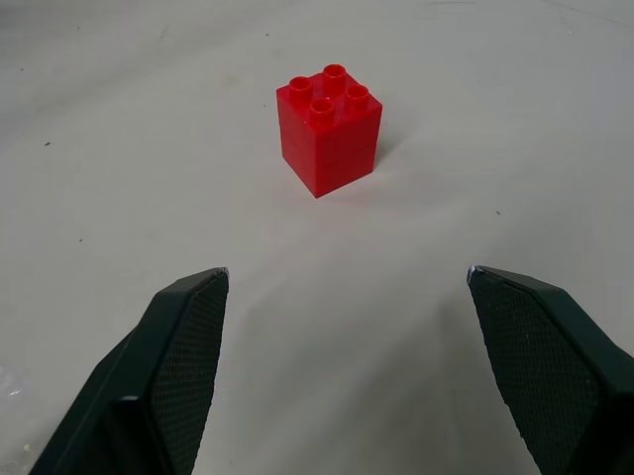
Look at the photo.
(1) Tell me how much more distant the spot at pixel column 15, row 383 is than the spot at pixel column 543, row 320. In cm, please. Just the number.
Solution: 5.2
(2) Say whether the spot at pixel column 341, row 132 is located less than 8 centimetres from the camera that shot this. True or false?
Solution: false
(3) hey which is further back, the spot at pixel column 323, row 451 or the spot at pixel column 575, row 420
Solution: spot at pixel column 323, row 451
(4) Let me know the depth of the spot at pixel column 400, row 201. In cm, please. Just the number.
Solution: 16.3
